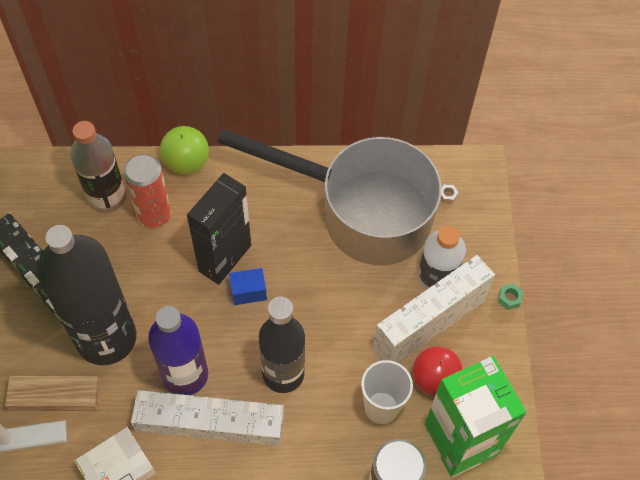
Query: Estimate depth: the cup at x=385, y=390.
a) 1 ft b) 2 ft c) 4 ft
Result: c
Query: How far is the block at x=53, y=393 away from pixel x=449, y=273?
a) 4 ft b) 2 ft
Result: b
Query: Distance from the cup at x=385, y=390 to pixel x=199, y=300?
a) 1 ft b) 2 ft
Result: a
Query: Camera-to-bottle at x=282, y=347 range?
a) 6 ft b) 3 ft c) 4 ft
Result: c
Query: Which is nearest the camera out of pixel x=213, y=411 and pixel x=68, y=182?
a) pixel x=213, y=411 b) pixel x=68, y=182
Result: a
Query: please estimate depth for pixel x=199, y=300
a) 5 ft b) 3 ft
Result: a
